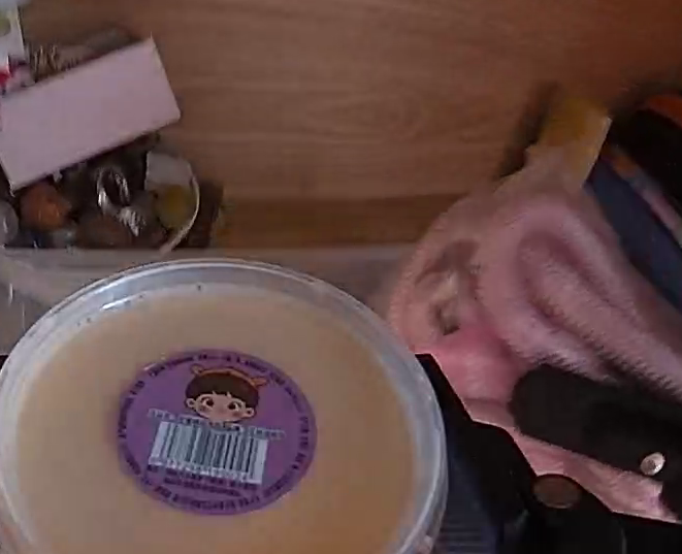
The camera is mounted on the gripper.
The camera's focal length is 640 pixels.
**Question:** which is nearer, the spot at pixel x=476, y=177 or the spot at pixel x=380, y=61
**Answer:** the spot at pixel x=380, y=61

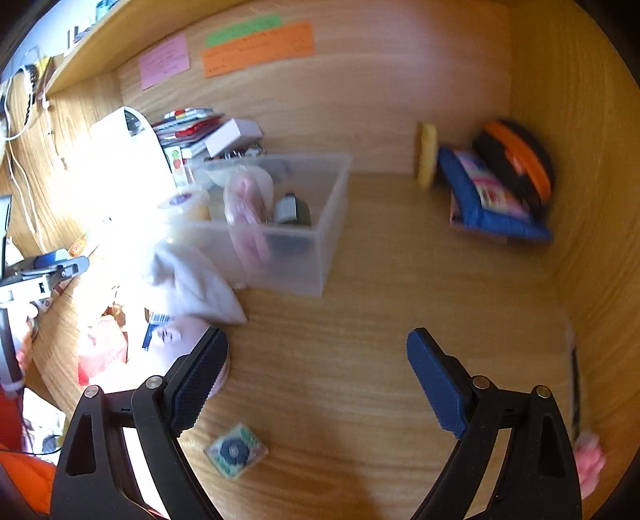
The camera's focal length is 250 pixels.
**Question:** which is nearer, the spot at pixel x=457, y=301 or the spot at pixel x=167, y=288
**Answer:** the spot at pixel x=167, y=288

